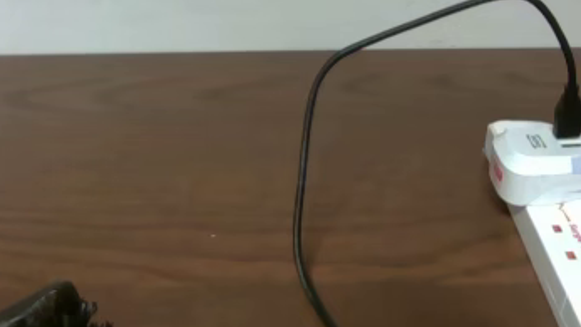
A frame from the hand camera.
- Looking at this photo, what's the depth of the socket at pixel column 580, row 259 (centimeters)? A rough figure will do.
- The camera is 29 cm from the socket at pixel column 580, row 259.
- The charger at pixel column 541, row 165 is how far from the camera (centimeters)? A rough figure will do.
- Its depth is about 32 cm.
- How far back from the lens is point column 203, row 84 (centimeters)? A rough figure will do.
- Approximately 56 cm.
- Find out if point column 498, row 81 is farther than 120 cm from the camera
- Nope
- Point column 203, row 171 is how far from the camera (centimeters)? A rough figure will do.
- Roughly 43 cm.
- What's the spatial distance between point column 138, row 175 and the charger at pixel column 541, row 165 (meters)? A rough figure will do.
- roughly 0.29 m
